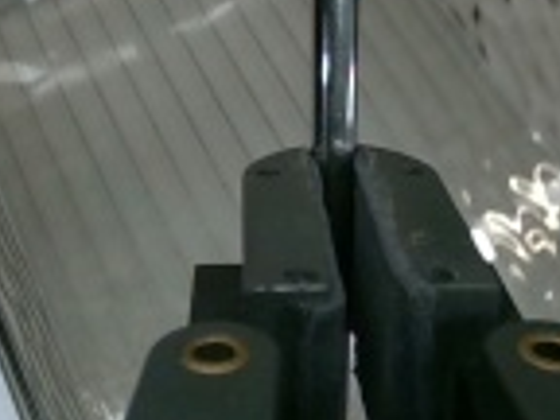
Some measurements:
**Question:** Which is the far one, the point at (79, 367) or the point at (231, 394)?
a. the point at (79, 367) b. the point at (231, 394)
**Answer:** a. the point at (79, 367)

**Question:** The point at (460, 398) further away than the point at (44, 71)?
a. Yes b. No
**Answer:** b. No

**Question:** The point at (130, 68) is how far from the camera?
a. 52.8cm b. 26.1cm
**Answer:** b. 26.1cm

**Question:** Can you measure the point at (40, 5) to the point at (476, 169)?
a. 14.8cm b. 31.3cm c. 7.0cm
**Answer:** a. 14.8cm

**Question:** depth of the point at (40, 5)
a. 15.8cm b. 27.0cm
**Answer:** b. 27.0cm

**Question:** Quick check: how far is the point at (79, 367) from the point at (130, 68)?
a. 9.4cm b. 19.3cm c. 39.8cm d. 4.5cm
**Answer:** a. 9.4cm

